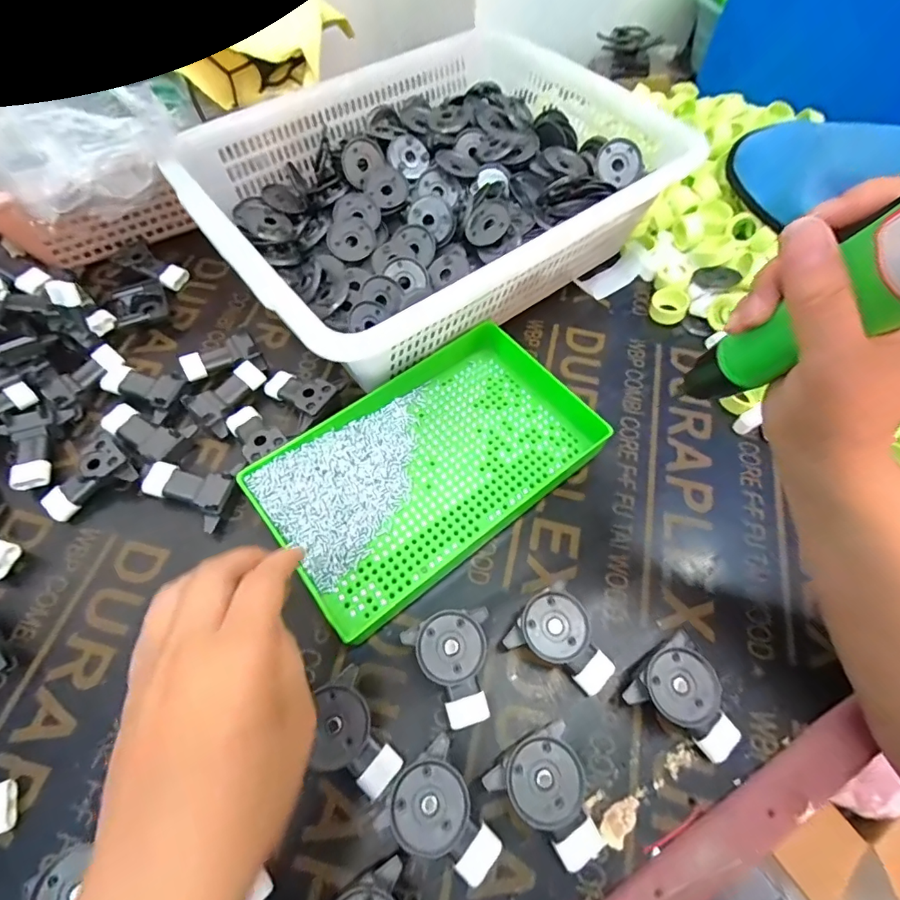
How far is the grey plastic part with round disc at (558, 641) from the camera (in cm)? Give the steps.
Endpoints: (520, 612), (614, 674)
Physical size ≈ 7.4 cm
Apparent size = √((614 - 520)² + (674 - 612)²) = 113 px
Focal length ≈ 480 px
Distance = focal length · physical size / apparent size = 480 · 7.4 / 113 = 31.4 cm
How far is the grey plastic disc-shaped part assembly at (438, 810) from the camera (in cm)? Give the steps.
Endpoints: (401, 771), (499, 857)
Physical size ≈ 7.3 cm
Apparent size = √((499 - 401)² + (857 - 771)²) = 130 px
Distance = focal length · physical size / apparent size = 480 · 7.3 / 130 = 27.0 cm
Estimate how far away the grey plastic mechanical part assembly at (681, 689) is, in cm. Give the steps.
Endpoints: (638, 665), (741, 737)
Physical size ≈ 7.8 cm
Apparent size = √((741 - 638)² + (737 - 665)²) = 126 px
Distance = focal length · physical size / apparent size = 480 · 7.8 / 126 = 29.7 cm
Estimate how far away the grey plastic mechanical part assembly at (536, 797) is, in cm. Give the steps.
Endpoints: (506, 751), (604, 848)
Physical size ≈ 7.8 cm
Apparent size = √((604 - 506)² + (848 - 751)²) = 138 px
Distance = focal length · physical size / apparent size = 480 · 7.8 / 138 = 27.1 cm
